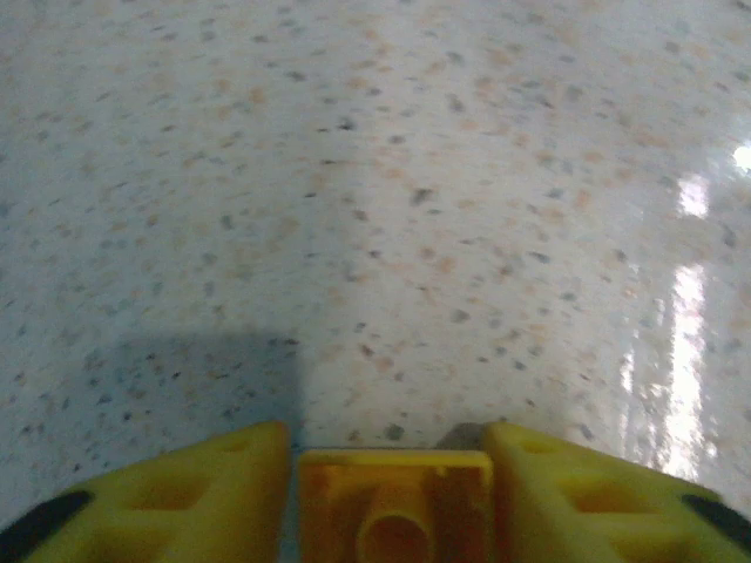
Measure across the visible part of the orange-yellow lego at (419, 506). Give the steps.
Actual span ≈ 3.4 cm
Endpoints: (299, 506), (489, 506)
Span in the image = 489 − 299 = 190 px
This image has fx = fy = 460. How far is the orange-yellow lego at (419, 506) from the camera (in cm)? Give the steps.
Depth = focal length × actual span / span in the image = 460 × 3.4 / 190 = 8.2 cm
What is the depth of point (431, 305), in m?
0.096
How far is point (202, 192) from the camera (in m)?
0.105
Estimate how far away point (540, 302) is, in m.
0.093
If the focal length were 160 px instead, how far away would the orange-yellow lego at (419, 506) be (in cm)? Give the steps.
Depth = focal length × actual span / span in the image = 160 × 3.4 / 190 = 2.9 cm
